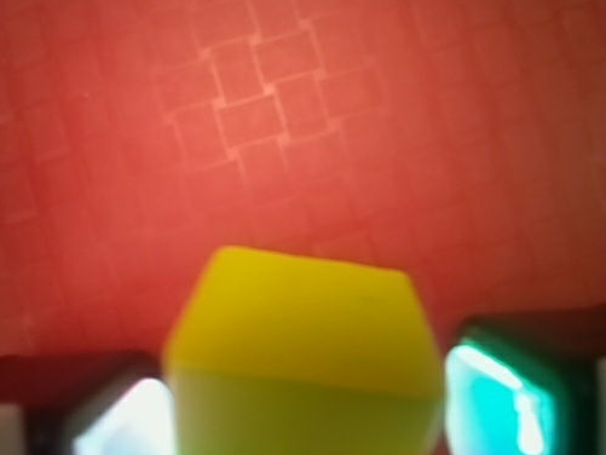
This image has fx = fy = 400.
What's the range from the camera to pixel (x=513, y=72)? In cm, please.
It's 7.0 cm away.
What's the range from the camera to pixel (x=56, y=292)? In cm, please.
It's 7.3 cm away.
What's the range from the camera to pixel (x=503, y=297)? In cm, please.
It's 7.2 cm away.
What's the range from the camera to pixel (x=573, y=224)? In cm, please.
It's 7.1 cm away.
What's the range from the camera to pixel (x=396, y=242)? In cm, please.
It's 7.1 cm away.
